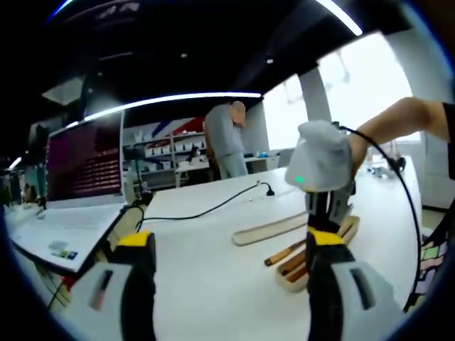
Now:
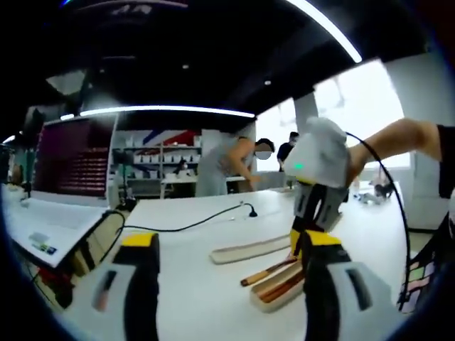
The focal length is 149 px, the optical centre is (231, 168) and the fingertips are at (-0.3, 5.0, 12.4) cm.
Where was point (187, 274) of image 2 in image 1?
[209, 259]
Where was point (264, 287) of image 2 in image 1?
[288, 266]
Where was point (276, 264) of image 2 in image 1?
[298, 241]
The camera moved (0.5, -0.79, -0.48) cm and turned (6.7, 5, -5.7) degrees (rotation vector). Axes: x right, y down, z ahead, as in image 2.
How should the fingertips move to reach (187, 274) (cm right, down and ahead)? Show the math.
In image 1: (209, 259)
Lens distortion: too large to triangulate
Estimated depth ≈ 22.9 cm
Right of the camera ≈ -8.7 cm
Down from the camera ≈ 20.7 cm
From the fingertips = (right, down, depth) - fingertips = (-8.7, 20.7, 22.9) - (-0.3, 5.0, 12.4) = (-8.4, 15.7, 10.5) cm
Would the fingertips close on that exact spot? no
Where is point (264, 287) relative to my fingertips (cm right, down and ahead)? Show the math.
In image 1: (288, 266)
Lens distortion: too large to triangulate
Estimated depth ≈ 18.3 cm
Right of the camera ≈ 5.4 cm
Down from the camera ≈ 19.5 cm
From the fingertips = (right, down, depth) - fingertips = (5.4, 19.5, 18.3) - (-0.3, 5.0, 12.4) = (5.7, 14.5, 5.9) cm
Would the fingertips close on that exact spot? no
